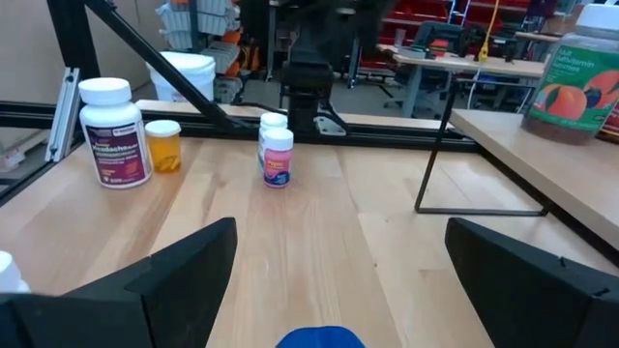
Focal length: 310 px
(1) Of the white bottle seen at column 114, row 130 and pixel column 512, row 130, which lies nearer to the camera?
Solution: That would be pixel column 512, row 130.
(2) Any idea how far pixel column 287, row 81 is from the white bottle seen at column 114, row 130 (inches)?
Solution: That's roughly 11in.
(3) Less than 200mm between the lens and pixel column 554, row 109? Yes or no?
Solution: No.
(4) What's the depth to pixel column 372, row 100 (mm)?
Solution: It's roughly 3632mm from the lens.
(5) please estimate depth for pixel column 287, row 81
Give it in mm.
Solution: Estimated at 526mm.
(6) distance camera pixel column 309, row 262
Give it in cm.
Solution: Somewhere near 33cm.
